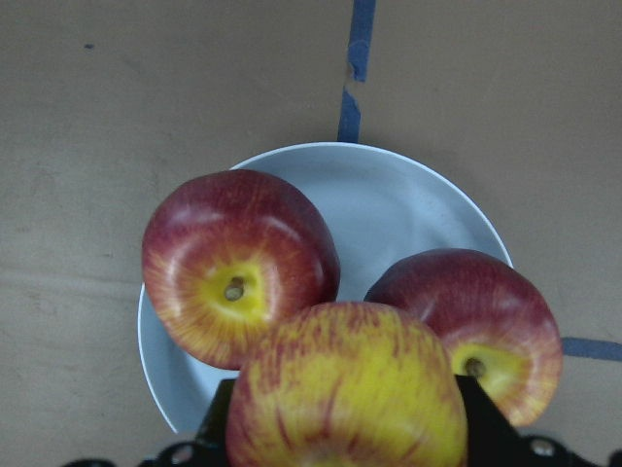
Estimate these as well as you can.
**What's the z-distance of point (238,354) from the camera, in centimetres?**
16.5 cm

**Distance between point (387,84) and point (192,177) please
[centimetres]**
10.6 cm

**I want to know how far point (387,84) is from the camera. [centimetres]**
21.5 cm

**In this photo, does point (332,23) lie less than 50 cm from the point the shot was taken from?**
yep

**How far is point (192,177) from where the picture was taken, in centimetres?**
22.5 cm

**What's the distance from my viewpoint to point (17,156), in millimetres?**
224 mm

